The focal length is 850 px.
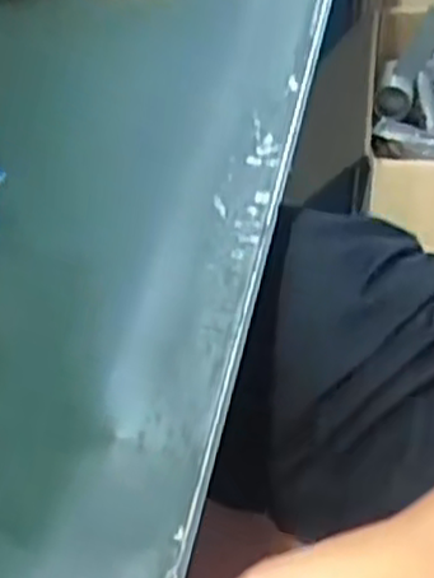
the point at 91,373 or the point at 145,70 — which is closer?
the point at 91,373

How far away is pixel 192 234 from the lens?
0.416 m

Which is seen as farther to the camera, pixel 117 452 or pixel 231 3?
pixel 231 3

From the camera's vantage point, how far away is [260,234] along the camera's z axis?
414 mm

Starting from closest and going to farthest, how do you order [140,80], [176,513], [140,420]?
[176,513] → [140,420] → [140,80]

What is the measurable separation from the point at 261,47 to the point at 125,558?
34.6 cm

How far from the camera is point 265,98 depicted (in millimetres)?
496

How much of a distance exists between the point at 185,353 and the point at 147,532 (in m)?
0.086

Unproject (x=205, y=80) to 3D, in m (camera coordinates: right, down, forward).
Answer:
(-0.007, -0.122, 0.528)

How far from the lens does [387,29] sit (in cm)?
130.5

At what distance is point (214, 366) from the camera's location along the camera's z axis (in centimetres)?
35.2

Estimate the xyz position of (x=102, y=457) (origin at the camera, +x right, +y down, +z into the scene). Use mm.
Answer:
(-44, 65, 325)

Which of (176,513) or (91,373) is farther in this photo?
(91,373)

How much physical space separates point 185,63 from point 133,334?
0.232m

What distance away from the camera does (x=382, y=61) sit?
1.309 meters

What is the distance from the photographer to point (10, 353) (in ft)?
1.193

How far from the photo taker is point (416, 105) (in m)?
1.217

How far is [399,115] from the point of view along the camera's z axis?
121.2 cm

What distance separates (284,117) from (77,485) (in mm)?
256

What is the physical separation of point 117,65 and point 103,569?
359mm

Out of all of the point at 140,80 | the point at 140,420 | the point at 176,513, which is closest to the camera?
the point at 176,513

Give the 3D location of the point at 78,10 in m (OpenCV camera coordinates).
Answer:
(-0.091, -0.182, 0.594)

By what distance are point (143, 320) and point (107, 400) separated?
47 millimetres
